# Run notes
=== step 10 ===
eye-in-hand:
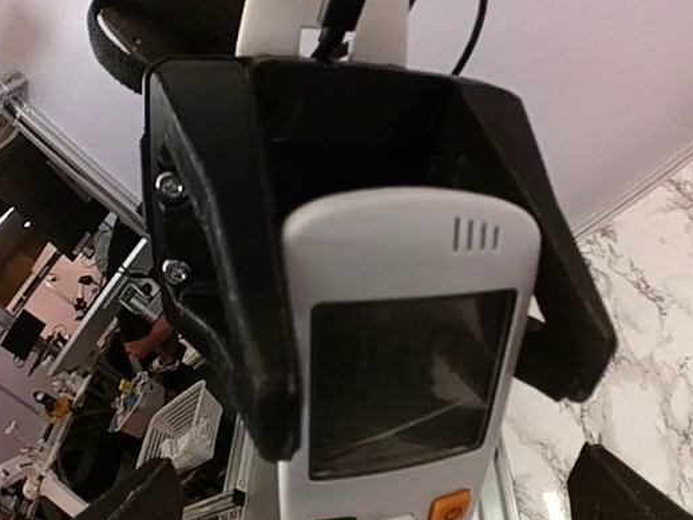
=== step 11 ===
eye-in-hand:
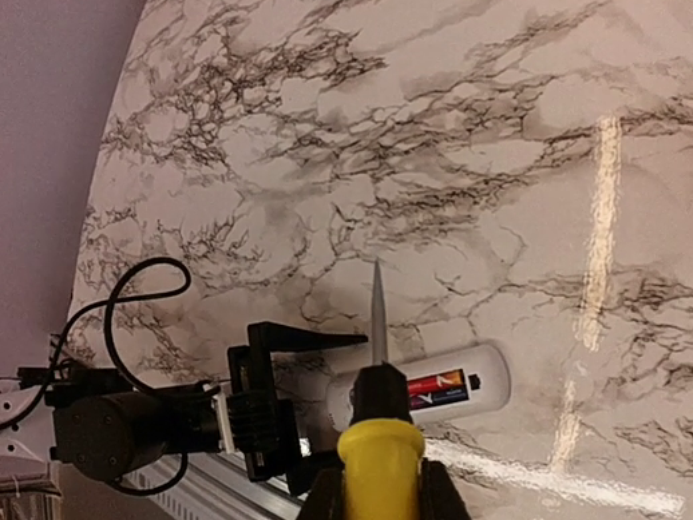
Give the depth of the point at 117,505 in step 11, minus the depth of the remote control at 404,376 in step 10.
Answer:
18.7in
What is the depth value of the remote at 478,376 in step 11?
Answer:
11.4in
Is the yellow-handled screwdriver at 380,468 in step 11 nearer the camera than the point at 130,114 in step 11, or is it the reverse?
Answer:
the yellow-handled screwdriver at 380,468 in step 11
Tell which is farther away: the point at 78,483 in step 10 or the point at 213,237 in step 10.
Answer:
the point at 78,483 in step 10
